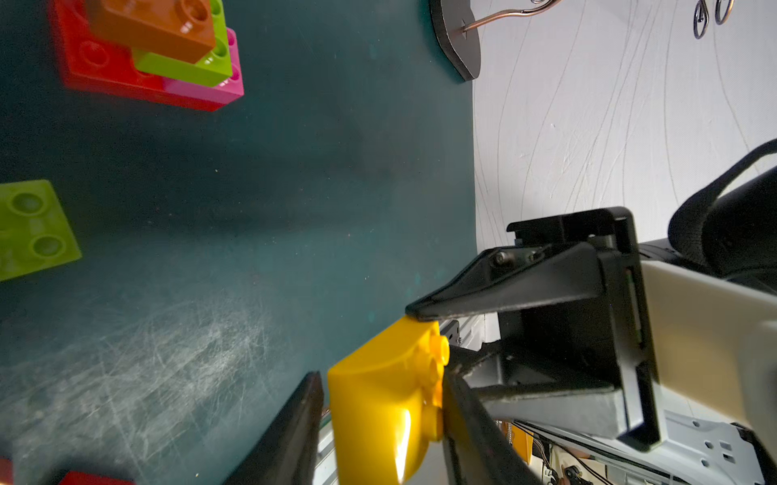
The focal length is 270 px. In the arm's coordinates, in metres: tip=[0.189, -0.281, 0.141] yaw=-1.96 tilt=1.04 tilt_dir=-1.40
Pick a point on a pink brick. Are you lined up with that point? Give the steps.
Pink brick: at (228, 91)
Spot straight below the gripper: (212, 324)
Offset right in the picture ≈ -0.006 m, ignoring height (the point only appears right of the landing spot because of the viewpoint)
Offset up in the picture ≈ 0.123 m
Picture right, in the arm's axes = (cos(yaw), sin(yaw)) = (cos(-1.96), sin(-1.96)) = (-0.379, -0.925)
Picture up, in the arm's axes = (-sin(yaw), cos(yaw)) = (0.925, -0.379)
Move = offset right · picture right + offset up · picture up = -0.006 · (-0.379, -0.925) + 0.123 · (0.925, -0.379) = (0.116, -0.041) m
New position = tip + move = (0.189, -0.281) + (0.116, -0.041) = (0.305, -0.322) m
Length of the move = √(0.116² + (-0.041)²) = 0.123 m
Lined up (within 0.02 m)? 0.123 ≥ 0.02, so no
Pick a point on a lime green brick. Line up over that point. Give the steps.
Lime green brick: at (206, 73)
Spot straight below the gripper: (212, 324)
Offset right in the picture ≈ -0.023 m
Offset up in the picture ≈ 0.119 m
Picture right, in the arm's axes = (cos(yaw), sin(yaw)) = (cos(-1.96), sin(-1.96)) = (-0.379, -0.925)
Picture up, in the arm's axes = (-sin(yaw), cos(yaw)) = (0.925, -0.379)
Move = offset right · picture right + offset up · picture up = -0.023 · (-0.379, -0.925) + 0.119 · (0.925, -0.379) = (0.119, -0.024) m
New position = tip + move = (0.189, -0.281) + (0.119, -0.024) = (0.308, -0.305) m
Length of the move = √(0.119² + (-0.024)²) = 0.121 m
Already lined up (within 0.02 m)? 0.121 ≥ 0.02, so no
